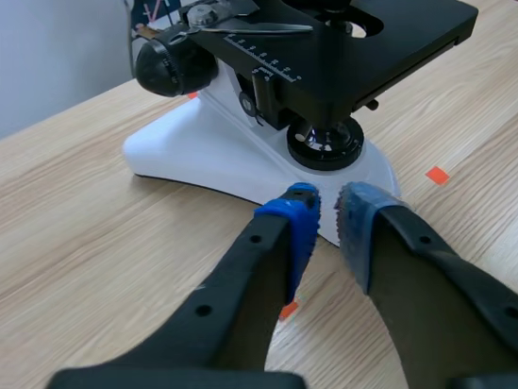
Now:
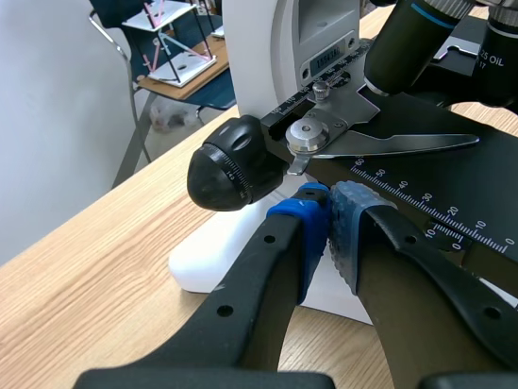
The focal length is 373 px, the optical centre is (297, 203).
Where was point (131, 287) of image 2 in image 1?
[93, 170]
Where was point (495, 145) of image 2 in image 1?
[323, 34]
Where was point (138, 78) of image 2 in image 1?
[137, 26]
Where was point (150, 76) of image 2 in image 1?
[149, 25]
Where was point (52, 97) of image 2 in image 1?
[52, 34]
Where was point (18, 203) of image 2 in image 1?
[10, 129]
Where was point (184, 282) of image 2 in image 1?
[134, 164]
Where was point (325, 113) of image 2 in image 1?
[221, 8]
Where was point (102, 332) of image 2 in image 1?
[64, 198]
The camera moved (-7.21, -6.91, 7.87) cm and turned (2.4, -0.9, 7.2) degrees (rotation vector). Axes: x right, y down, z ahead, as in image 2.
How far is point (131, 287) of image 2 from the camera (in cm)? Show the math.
In image 1: (93, 170)
Lens distortion: small
Without the rotation = (93, 170) rotated by (-2.4, 0.9, -7.2) degrees = (99, 211)
Parallax in y = 211 - 287 = -76 px
Pixels from centre = 211 - 203 = 8 px
Depth = (focal length * move down - pixels from centre * move ahead) / parallax = (373 * (-6.91) - 8 * 7.87) / (-76) = (-2577.43 - 62.96) / (-76) = -2640.39 / (-76) = 34.7 cm
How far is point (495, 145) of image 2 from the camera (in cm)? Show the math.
In image 1: (323, 34)
Lens distortion: small
Without the rotation = (323, 34) rotated by (-2.4, 0.9, -7.2) degrees = (308, 50)
Parallax in x = 308 - 495 = -187 px
Pixels from centre = 308 - 297 = 11 px
Depth = (focal length * move right - pixels from centre * move ahead) / parallax = (373 * (-7.21) - 11 * 7.87) / (-187) = (-2689.33 - 86.57) / (-187) = -2775.9 / (-187) = 14.8 cm
